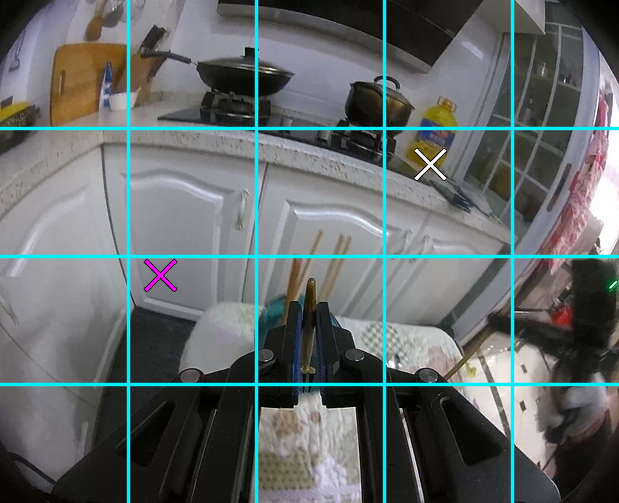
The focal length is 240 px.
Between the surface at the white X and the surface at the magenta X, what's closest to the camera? The surface at the magenta X
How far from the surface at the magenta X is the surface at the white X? Approx. 117.5 cm
